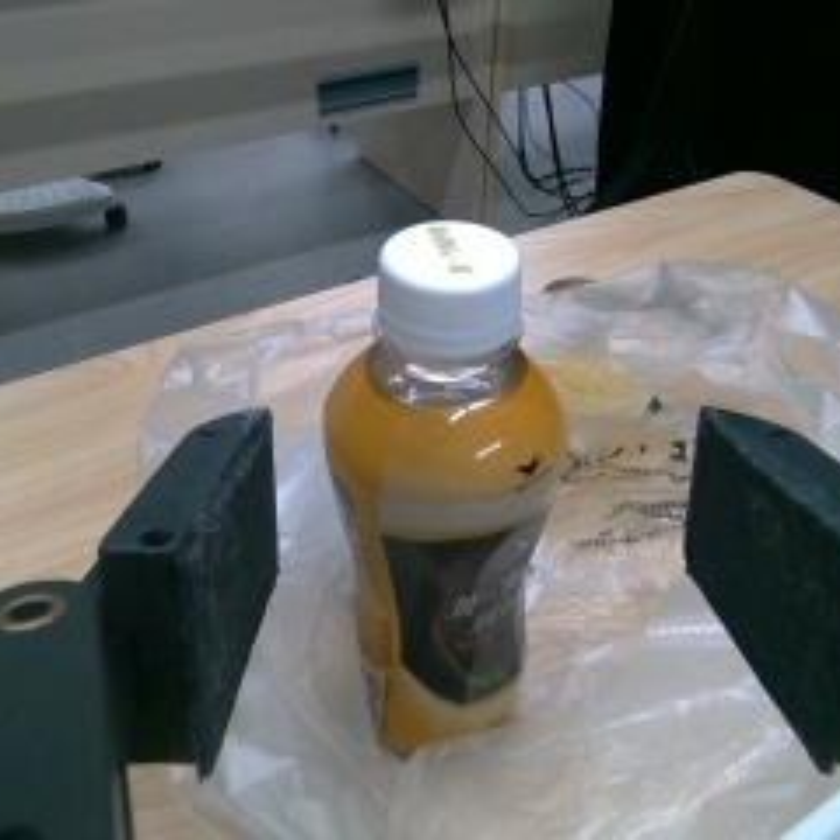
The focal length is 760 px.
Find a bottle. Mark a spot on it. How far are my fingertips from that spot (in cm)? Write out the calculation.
Where the fingertips would meet: pixel (468, 470), depth ≈ 11.4 cm
Bottle: pixel (446, 509), depth ≈ 16.3 cm
Ahead = object depth - fingertip depth = 16.3 - 11.4 = 4.9 cm
Right of the fingertips ≈ 0.0 cm
Down from the fingertips ≈ 1.1 cm
Straight-line distance = sqrt(ahead^2 + right^2 + down^2) = sqrt(4.9^2 + 0.0^2 + 1.1^2) = 5.0 cm
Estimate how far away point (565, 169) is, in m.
1.818
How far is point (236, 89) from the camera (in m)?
1.299
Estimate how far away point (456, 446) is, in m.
0.159
